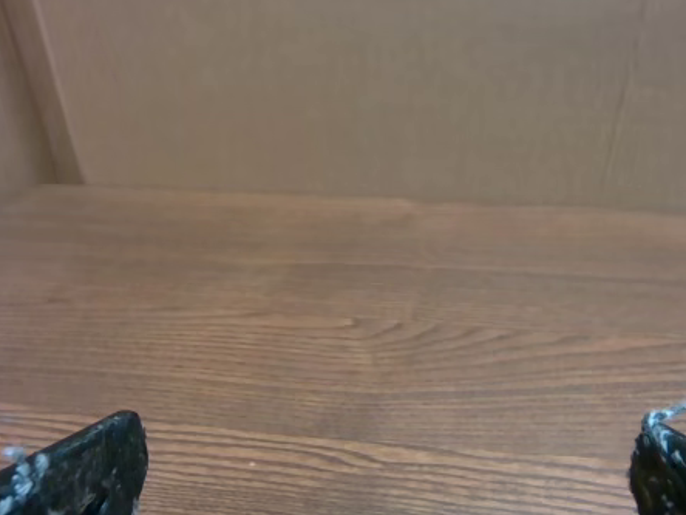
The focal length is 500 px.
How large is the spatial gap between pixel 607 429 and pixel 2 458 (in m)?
0.364

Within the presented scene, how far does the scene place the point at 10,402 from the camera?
35.4 cm

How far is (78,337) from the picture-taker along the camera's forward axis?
0.413 m

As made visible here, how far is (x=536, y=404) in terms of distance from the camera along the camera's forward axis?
31.5 centimetres

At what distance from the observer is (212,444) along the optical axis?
309mm

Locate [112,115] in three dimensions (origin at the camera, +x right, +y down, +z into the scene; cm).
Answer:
(-28.8, -17.8, 66.4)

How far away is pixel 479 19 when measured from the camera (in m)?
0.517

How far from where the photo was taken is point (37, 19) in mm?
629

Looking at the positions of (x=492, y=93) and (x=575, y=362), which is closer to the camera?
(x=575, y=362)

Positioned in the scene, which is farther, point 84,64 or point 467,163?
point 84,64

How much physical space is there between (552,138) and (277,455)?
45.4cm

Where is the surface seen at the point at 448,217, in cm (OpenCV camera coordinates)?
(12.2, -4.6, 56.7)

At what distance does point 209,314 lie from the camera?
42.9cm

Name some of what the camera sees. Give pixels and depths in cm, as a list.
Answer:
- cardboard wall (362, 79): 57.3 cm

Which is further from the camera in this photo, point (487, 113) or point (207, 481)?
point (487, 113)

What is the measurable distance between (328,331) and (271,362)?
52mm

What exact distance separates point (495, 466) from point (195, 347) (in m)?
0.234

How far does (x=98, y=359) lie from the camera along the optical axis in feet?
1.273
